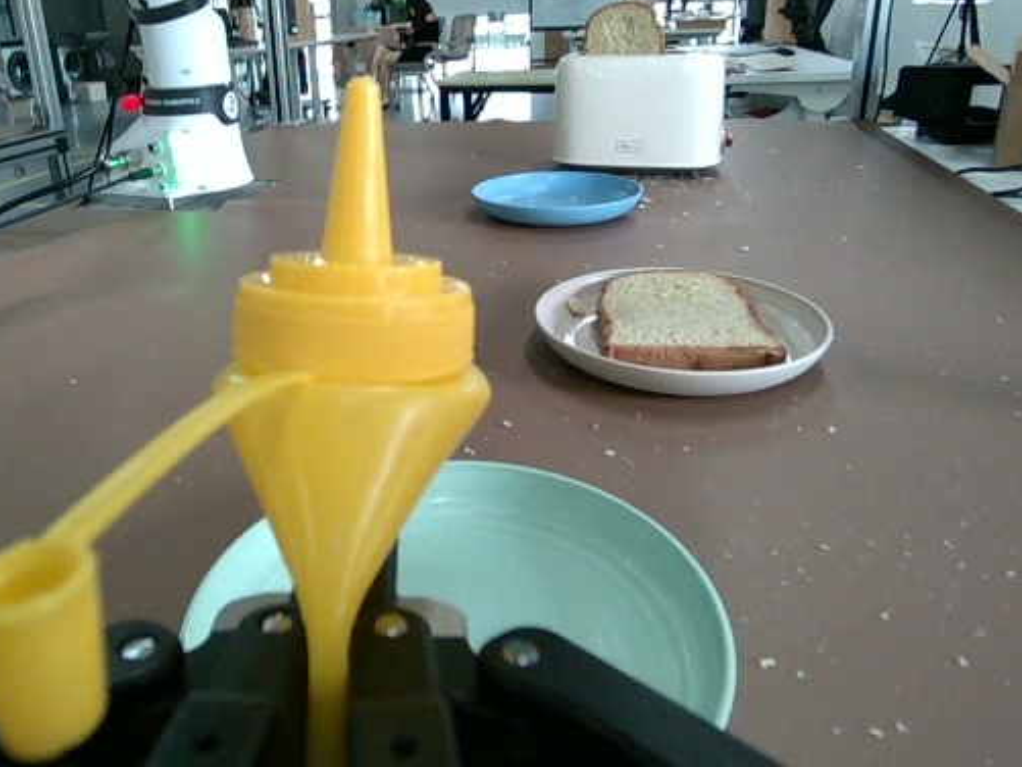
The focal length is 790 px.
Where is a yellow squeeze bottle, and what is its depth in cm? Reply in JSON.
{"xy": [345, 451], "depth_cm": 11.3}
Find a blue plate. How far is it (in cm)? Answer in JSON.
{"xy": [508, 205], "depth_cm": 86.6}
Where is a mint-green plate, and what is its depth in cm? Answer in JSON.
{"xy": [525, 547], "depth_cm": 35.2}
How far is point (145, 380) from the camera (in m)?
0.552
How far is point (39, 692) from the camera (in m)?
0.085
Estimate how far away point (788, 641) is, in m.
0.304
